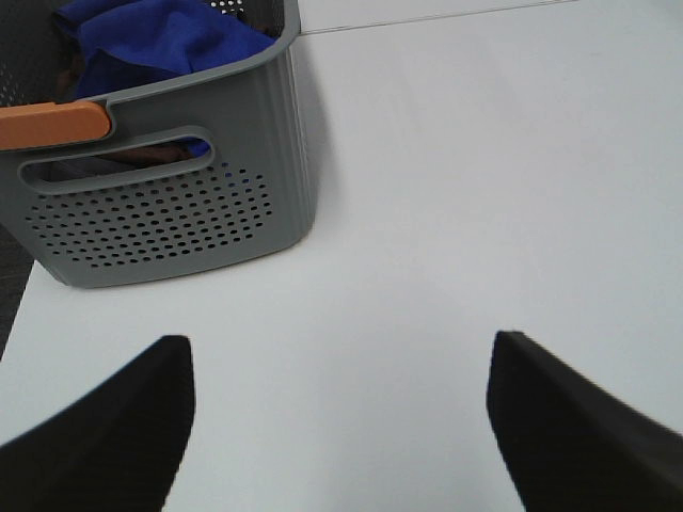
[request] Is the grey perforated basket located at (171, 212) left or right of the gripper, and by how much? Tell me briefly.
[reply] 4.7 inches to the left, roughly.
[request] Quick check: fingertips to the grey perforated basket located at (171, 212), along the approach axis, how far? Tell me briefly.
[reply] That'd be 10.4 inches.
